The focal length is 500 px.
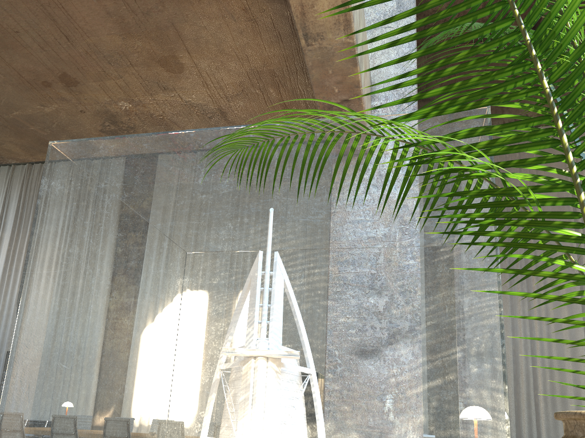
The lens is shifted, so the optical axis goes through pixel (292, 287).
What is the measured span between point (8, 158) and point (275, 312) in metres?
31.9

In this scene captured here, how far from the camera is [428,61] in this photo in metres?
14.2

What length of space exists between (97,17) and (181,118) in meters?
1.27

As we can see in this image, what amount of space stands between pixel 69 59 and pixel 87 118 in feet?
2.85

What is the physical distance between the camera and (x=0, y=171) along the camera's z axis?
16288 mm

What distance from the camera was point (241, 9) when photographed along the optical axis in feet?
11.5

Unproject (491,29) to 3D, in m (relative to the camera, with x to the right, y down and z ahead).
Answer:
(0.14, -0.19, 0.36)

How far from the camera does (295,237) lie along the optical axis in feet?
213

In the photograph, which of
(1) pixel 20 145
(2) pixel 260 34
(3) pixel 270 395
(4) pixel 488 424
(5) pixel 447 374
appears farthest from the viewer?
(5) pixel 447 374

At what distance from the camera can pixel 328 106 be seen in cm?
365

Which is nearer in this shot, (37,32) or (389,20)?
(389,20)

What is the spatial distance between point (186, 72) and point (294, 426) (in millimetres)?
33091

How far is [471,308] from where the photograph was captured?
48.2 m

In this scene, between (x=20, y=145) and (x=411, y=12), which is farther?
(x=20, y=145)

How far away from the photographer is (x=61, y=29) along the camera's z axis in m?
3.78

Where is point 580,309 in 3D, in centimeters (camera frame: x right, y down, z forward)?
(656, 52, 1143)

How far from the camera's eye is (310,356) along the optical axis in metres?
36.8

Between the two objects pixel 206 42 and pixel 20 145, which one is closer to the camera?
pixel 206 42

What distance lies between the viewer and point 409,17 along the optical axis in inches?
178

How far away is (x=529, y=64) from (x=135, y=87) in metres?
4.63

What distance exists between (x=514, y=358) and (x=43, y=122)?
10.4m

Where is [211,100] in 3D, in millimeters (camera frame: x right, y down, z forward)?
(-734, -1682, 4529)

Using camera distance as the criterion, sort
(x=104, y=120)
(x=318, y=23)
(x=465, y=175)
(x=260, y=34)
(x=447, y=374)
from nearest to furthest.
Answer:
(x=465, y=175), (x=318, y=23), (x=260, y=34), (x=104, y=120), (x=447, y=374)
